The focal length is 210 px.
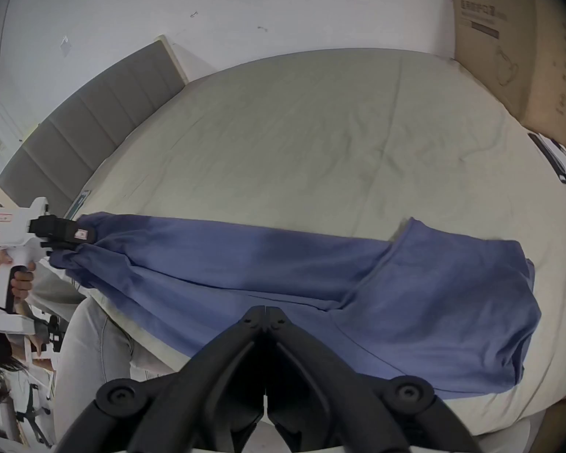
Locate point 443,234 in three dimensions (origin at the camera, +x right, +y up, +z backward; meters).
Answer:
(0.176, -0.010, -0.186)

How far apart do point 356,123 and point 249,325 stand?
0.371 metres

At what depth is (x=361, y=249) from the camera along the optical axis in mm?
202

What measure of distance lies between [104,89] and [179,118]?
0.497 metres

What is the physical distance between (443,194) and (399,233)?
96 mm

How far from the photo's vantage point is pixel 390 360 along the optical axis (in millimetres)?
135

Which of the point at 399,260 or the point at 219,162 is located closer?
the point at 399,260

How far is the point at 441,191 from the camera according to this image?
225 millimetres

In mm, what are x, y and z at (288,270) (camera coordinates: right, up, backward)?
(6, -44, -206)

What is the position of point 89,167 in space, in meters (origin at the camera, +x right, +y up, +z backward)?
(-0.811, 0.246, -0.598)

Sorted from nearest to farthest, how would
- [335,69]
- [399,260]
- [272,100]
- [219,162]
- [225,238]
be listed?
[399,260] → [225,238] → [219,162] → [272,100] → [335,69]

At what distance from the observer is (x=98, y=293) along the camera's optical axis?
10.24 inches

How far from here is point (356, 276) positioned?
0.186 metres

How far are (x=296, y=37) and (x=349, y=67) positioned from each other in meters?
0.458

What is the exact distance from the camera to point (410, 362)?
0.419 feet

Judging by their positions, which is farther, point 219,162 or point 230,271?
point 219,162

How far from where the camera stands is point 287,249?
0.223m

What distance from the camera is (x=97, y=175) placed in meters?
0.584

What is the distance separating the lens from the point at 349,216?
23.8 cm

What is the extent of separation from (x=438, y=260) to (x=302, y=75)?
2.074ft

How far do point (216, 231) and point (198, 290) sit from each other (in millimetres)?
81

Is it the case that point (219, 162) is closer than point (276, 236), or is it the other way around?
point (276, 236)

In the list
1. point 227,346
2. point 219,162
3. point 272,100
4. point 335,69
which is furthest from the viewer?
point 335,69
